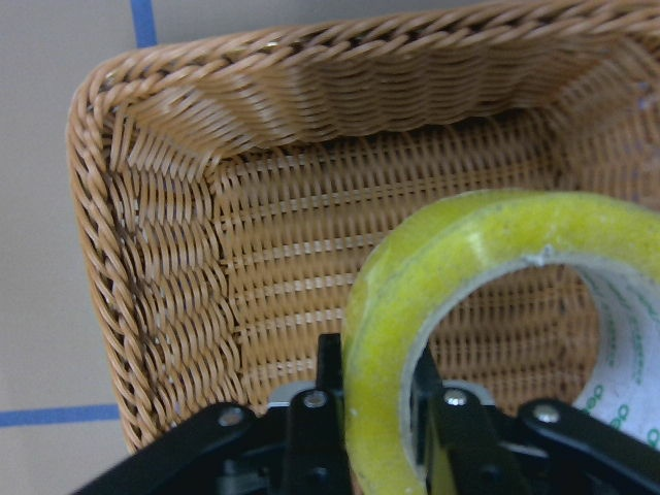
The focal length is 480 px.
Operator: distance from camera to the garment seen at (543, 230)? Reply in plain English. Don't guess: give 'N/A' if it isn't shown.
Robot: N/A
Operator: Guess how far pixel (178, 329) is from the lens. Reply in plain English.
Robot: Close to 22.8 cm.
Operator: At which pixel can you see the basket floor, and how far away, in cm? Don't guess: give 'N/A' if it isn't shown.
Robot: (269, 259), 25.6 cm
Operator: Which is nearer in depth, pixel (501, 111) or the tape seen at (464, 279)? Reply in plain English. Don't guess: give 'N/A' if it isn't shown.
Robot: Should be the tape seen at (464, 279).
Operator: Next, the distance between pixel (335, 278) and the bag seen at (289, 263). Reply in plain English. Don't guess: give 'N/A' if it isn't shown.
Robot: N/A
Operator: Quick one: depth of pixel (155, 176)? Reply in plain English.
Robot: Depth: 21.7 cm.
